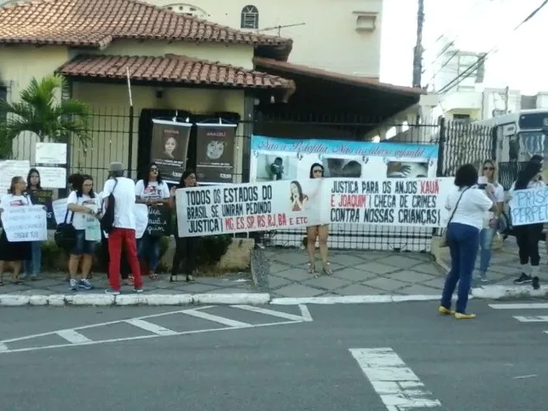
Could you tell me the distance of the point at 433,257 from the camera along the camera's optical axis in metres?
13.4

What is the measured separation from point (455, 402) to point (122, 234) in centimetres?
624

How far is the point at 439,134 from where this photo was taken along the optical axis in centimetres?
1385

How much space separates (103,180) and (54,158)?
241 cm

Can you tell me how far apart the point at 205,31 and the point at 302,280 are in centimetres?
749

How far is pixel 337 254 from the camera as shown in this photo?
13577 millimetres

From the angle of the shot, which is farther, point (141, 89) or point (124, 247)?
point (141, 89)

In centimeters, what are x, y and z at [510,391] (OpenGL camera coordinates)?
(179, -140, -606)

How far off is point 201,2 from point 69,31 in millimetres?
13679

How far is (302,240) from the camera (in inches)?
551

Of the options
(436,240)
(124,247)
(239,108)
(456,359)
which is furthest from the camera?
(239,108)

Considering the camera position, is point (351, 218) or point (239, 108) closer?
point (351, 218)

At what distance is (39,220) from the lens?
11.8m

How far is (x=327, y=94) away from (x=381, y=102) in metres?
1.48

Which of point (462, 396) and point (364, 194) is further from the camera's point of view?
point (364, 194)

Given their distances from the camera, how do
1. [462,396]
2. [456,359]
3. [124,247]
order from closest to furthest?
[462,396]
[456,359]
[124,247]

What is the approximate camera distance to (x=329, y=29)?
29308 mm

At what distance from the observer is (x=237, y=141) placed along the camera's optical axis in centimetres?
1514

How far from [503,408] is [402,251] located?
8.25 metres

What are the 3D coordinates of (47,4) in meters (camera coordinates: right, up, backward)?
(-5.36, 4.75, -18.87)

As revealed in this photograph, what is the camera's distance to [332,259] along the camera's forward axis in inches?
520

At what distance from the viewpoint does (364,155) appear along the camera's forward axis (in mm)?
13567

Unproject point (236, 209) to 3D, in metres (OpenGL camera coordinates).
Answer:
(-0.60, -0.06, -12.80)
